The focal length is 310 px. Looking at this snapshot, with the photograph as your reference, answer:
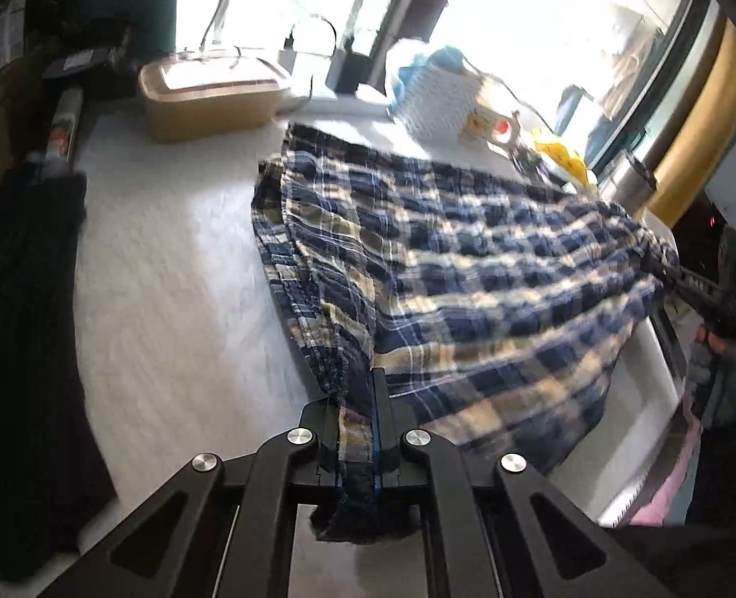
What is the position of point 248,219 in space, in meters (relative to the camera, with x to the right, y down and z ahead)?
(-0.086, -0.057, 0.205)

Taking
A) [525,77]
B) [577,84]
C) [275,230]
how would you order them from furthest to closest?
[525,77], [577,84], [275,230]

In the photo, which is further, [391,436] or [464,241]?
[464,241]

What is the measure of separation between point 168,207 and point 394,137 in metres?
0.30

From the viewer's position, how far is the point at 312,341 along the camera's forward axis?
138 mm

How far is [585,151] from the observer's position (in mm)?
1253

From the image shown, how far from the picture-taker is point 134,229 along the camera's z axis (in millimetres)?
164

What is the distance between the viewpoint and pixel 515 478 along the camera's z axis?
5.9cm

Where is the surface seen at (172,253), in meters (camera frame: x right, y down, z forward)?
(-0.125, -0.029, 0.167)

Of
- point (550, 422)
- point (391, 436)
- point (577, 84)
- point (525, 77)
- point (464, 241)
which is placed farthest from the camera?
point (525, 77)

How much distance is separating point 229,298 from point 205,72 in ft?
0.81

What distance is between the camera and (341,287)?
0.506 feet

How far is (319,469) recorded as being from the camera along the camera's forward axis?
0.07 metres

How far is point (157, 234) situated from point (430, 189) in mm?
226

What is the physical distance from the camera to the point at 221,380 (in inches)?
5.43

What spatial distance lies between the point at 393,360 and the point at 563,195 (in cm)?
28.7

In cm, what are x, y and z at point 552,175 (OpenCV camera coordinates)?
(34.0, -22.5, 45.6)

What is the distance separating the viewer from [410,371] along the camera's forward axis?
0.15 m

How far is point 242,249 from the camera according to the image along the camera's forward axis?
0.616ft

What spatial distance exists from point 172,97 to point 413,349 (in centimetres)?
28.2

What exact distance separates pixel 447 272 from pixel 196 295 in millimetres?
157

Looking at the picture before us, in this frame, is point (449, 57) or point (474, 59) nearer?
point (449, 57)
